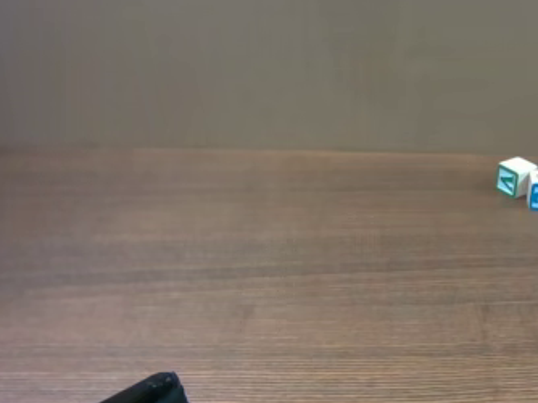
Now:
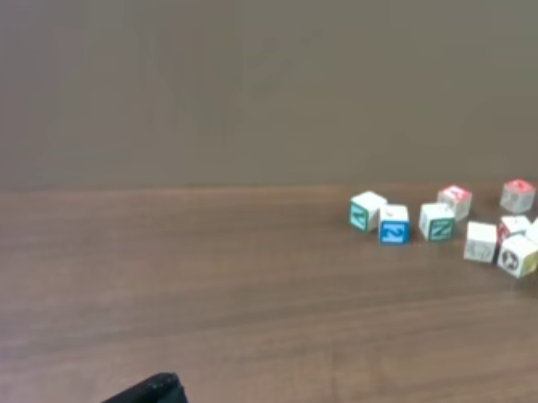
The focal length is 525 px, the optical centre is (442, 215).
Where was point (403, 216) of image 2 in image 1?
out of view
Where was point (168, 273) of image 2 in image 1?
[320, 221]
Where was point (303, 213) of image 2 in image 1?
[449, 178]
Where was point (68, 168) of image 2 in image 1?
[237, 127]
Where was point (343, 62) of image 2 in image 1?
[498, 22]
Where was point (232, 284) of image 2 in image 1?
[380, 235]
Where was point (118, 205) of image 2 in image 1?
[277, 162]
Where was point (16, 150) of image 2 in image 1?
[196, 109]
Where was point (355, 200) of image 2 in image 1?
[503, 164]
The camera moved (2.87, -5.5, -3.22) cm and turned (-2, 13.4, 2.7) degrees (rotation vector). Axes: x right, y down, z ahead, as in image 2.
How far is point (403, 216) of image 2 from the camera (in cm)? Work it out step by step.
Same point in image 1: out of view, so can't triangulate
Depth by eye ≈ 55.2 cm
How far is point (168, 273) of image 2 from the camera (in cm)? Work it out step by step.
Same point in image 1: (320, 221)
Lens distortion: small
With the camera's turn undone = (320, 221) rotated by (2, -13.4, -2.7) degrees = (181, 212)
Parallax in y = 212 − 273 = -61 px
Pixels from centre = 212 − 215 = -3 px
Depth = (focal length × move down − pixels from centre × move ahead) / parallax = (525 × (-5.5) − (-3) × (-3.22)) / (-61) = (-2887.5 − 9.66) / (-61) = -2897.16 / (-61) = 47.5 cm
